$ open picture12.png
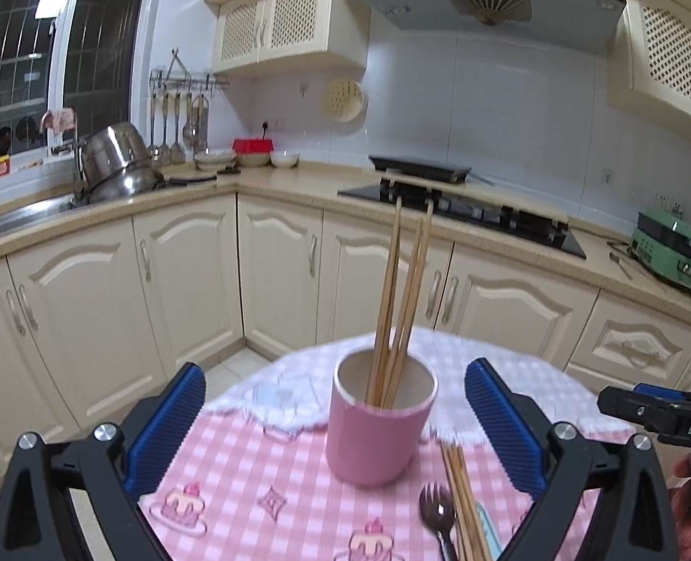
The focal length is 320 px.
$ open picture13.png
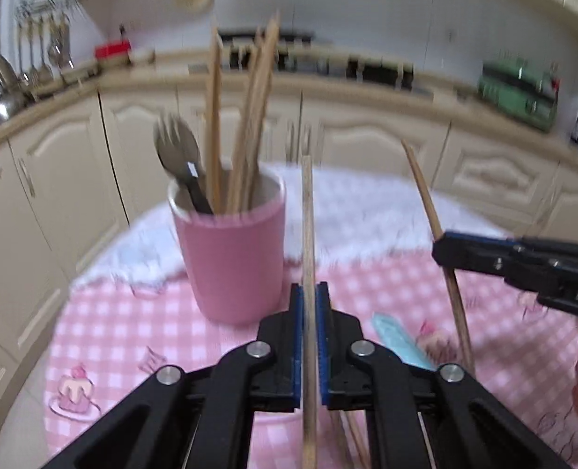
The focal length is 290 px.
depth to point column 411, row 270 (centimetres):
28.7
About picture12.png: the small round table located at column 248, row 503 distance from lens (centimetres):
21.6
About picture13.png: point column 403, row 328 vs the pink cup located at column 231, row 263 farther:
point column 403, row 328
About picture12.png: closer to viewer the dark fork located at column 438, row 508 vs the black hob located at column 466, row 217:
dark fork
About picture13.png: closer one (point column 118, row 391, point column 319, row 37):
point column 118, row 391
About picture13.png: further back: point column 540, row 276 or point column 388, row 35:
point column 388, row 35
